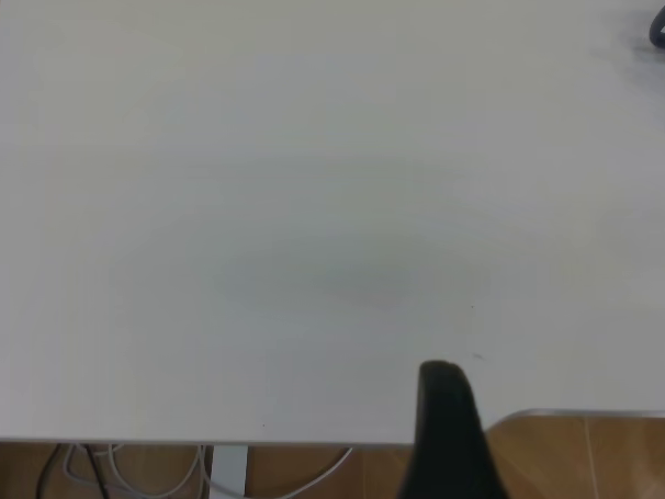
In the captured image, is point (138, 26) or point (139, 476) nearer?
point (138, 26)

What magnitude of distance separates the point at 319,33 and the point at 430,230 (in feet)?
0.708

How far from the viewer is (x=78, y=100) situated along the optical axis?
0.573 metres

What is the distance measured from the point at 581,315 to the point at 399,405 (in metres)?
0.412

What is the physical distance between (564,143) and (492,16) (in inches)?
5.62

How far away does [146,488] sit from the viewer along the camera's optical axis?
1.243m

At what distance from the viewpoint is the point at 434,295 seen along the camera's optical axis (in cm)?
49.1

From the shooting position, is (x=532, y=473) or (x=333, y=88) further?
(x=532, y=473)

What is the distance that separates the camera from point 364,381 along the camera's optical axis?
0.464 metres

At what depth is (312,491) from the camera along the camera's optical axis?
4.030ft

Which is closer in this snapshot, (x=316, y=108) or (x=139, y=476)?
(x=316, y=108)

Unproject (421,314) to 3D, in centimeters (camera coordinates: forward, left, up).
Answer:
(48.5, -6.5, -4.7)

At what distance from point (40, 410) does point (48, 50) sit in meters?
0.319

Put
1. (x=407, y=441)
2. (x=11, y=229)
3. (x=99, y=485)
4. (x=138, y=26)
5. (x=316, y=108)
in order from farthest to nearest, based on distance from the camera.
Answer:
(x=99, y=485) → (x=138, y=26) → (x=316, y=108) → (x=11, y=229) → (x=407, y=441)

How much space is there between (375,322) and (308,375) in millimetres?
61

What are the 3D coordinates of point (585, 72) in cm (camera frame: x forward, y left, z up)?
(57.6, -21.4, 15.0)

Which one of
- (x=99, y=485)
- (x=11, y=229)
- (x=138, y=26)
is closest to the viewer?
(x=11, y=229)

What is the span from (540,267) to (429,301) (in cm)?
8.7

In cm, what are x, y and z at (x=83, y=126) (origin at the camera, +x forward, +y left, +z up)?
(56.1, 20.5, 10.2)

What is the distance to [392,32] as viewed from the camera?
1.969 ft

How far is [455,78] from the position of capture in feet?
1.893

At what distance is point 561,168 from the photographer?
0.536 meters

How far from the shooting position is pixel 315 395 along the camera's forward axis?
0.460 meters
